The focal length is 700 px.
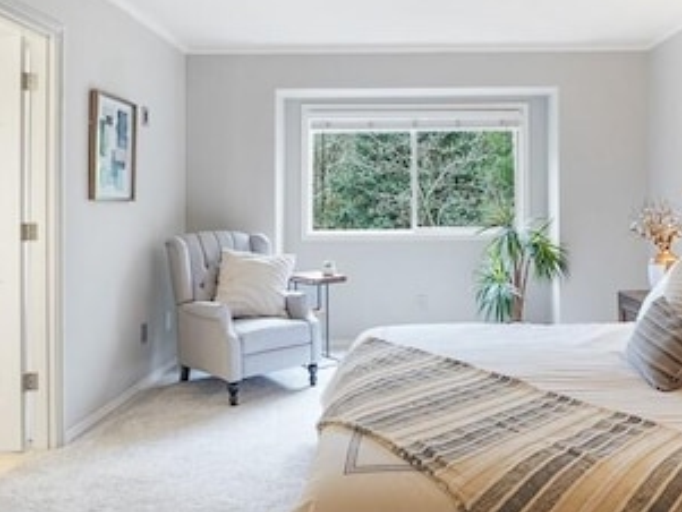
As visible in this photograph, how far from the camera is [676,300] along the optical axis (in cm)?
248

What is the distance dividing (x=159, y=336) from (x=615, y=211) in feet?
11.5

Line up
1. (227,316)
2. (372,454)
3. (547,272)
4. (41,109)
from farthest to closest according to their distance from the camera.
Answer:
(547,272)
(227,316)
(41,109)
(372,454)

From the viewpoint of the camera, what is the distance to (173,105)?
5.39 metres

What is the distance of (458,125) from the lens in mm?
5959

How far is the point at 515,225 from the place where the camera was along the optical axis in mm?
5867

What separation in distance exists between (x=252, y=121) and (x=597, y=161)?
268cm

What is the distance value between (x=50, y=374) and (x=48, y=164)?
1044 millimetres

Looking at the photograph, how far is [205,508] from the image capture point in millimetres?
2844

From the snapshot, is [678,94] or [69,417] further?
[678,94]

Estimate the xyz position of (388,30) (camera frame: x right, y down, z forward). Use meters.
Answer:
(0.35, -1.56, 4.90)

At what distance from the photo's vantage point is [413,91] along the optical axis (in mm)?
5477

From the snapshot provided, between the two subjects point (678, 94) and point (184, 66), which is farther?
point (184, 66)

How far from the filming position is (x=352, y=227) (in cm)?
611

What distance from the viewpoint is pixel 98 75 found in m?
4.16

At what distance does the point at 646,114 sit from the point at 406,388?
3969 mm

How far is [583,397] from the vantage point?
6.68 feet

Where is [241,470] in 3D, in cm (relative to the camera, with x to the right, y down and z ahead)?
(-44, 98, 324)

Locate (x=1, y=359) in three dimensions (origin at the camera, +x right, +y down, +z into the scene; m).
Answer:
(-1.67, 0.52, 3.68)

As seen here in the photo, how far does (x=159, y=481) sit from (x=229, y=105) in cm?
327

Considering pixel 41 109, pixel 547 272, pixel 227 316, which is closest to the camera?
pixel 41 109

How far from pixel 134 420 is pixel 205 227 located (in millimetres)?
1967

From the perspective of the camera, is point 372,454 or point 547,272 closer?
point 372,454
